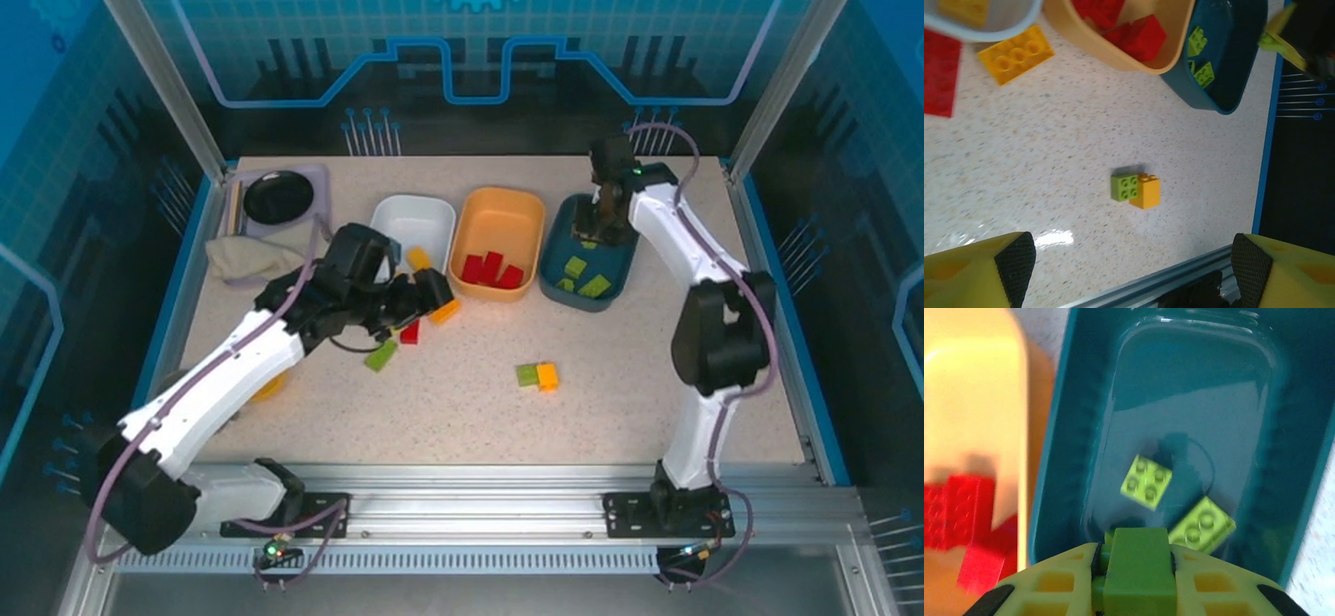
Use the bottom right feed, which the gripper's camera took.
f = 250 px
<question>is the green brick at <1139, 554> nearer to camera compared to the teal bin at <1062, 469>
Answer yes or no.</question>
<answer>yes</answer>
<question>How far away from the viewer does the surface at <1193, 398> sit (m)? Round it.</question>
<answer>about 0.21 metres</answer>
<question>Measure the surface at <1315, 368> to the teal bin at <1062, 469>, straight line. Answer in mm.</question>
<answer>about 183 millimetres</answer>
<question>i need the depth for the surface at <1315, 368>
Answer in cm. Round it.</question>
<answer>about 16 centimetres</answer>
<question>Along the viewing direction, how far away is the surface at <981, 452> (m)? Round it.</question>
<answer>about 0.24 metres</answer>
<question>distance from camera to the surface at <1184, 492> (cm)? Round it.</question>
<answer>about 21 centimetres</answer>
